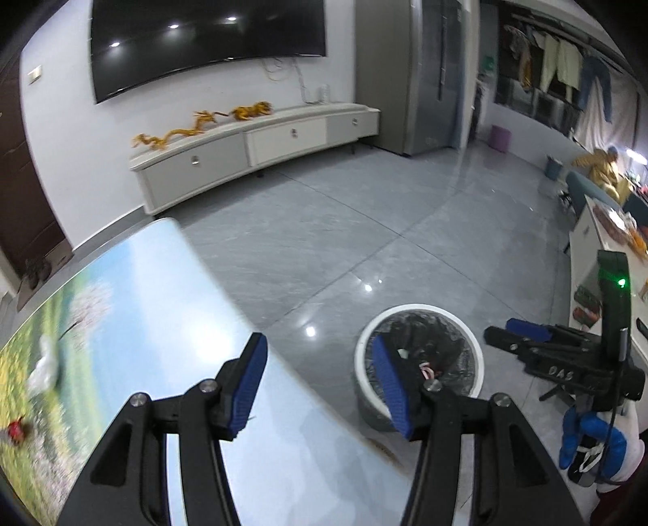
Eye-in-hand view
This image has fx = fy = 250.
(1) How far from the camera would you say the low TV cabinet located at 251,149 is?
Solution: Around 49.2 inches
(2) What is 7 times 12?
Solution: 84
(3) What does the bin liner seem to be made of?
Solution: It seems to be made of thin black plastic.
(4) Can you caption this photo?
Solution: Black grippers with blue pads reach over a printed table in a tiled living space.
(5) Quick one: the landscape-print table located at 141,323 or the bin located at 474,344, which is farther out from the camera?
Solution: The bin
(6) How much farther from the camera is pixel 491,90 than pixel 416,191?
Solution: Around 35.2 inches
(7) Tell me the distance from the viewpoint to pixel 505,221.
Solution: Around 47.0 inches
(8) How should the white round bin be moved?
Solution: Grip it by the rim and keep it upright so nothing spills out.
